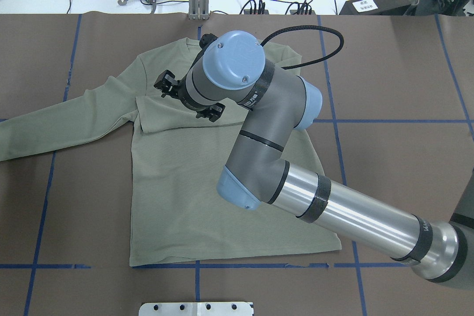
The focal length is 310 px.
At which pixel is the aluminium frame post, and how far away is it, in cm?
(198, 9), 98.7 cm
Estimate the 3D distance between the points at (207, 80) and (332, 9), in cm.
101.0
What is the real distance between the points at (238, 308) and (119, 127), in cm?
57.2
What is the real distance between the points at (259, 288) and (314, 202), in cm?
38.0
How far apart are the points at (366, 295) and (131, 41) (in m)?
0.981
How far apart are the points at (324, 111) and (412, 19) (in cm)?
50.9
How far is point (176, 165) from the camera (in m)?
0.851
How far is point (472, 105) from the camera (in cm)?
93.0
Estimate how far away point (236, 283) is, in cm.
74.4
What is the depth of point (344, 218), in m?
0.456
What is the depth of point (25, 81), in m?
0.939
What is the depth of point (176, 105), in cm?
91.4
